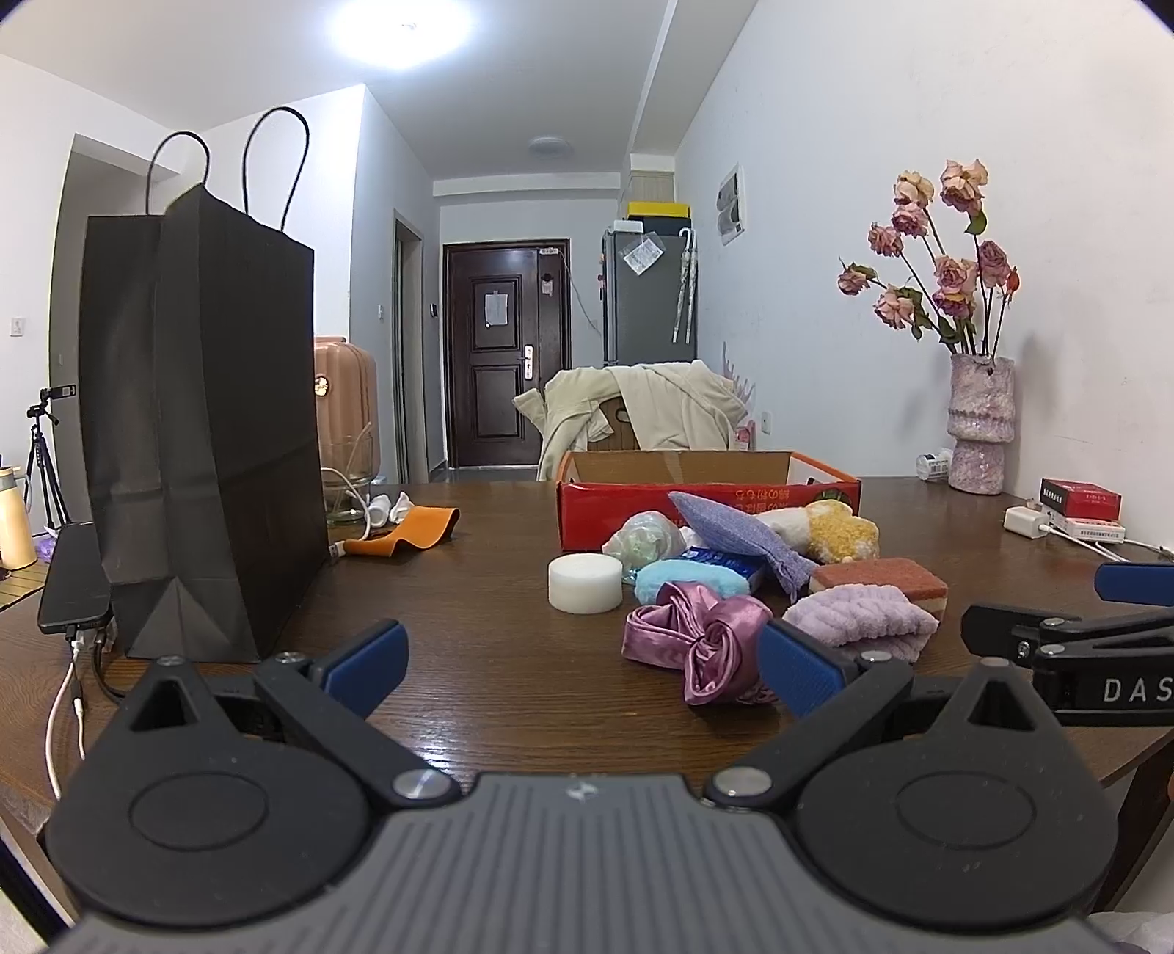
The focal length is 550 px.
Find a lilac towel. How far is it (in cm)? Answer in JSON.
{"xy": [731, 531], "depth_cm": 43.6}
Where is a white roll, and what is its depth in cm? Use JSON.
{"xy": [585, 581], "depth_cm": 40.7}
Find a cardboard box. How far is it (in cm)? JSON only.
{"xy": [605, 488], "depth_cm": 54.0}
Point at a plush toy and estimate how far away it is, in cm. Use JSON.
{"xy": [825, 531], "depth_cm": 47.2}
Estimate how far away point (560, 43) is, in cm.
213.2
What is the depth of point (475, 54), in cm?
219.9
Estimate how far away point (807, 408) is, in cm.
171.3
